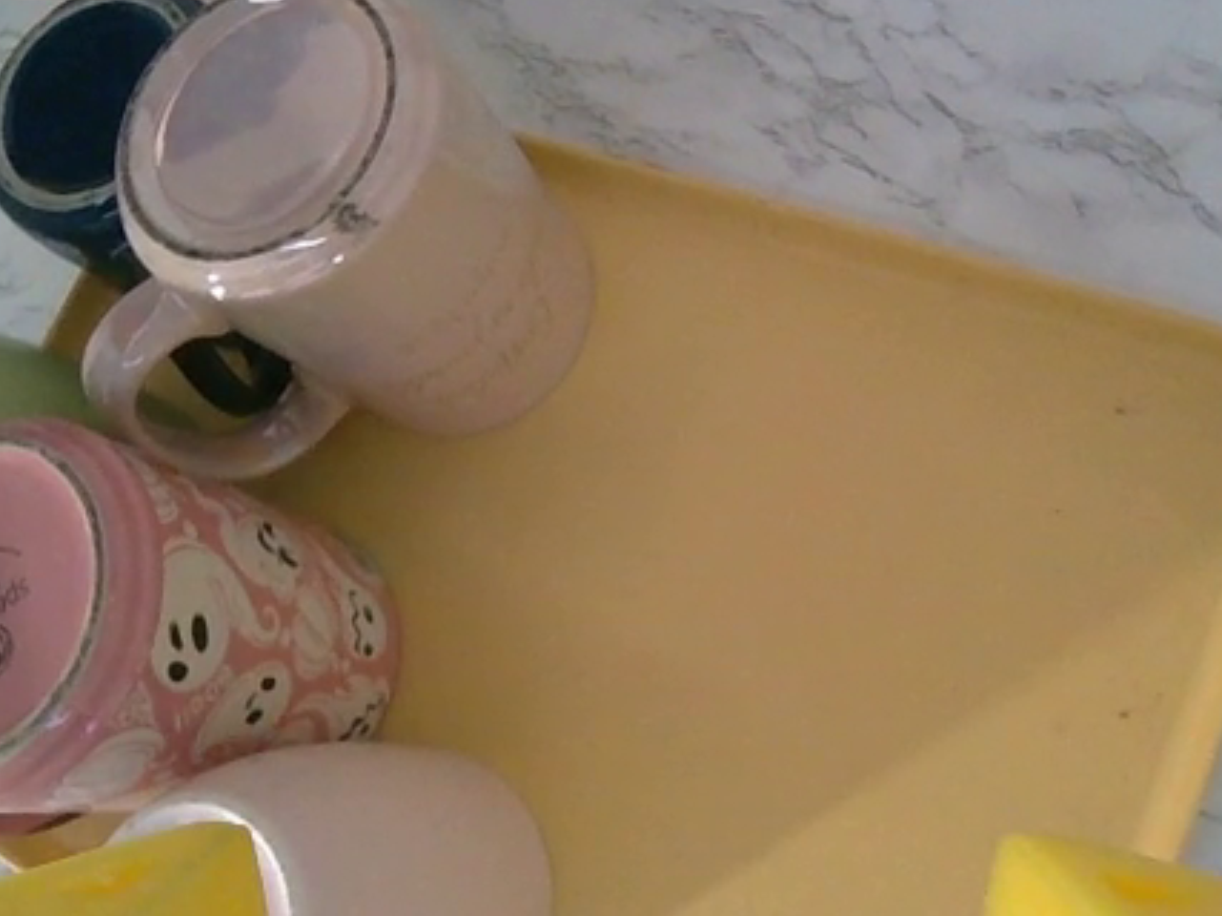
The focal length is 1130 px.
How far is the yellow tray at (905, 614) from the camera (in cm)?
29.6
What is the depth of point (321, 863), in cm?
22.2
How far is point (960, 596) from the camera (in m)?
0.29
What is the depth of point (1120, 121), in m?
0.32
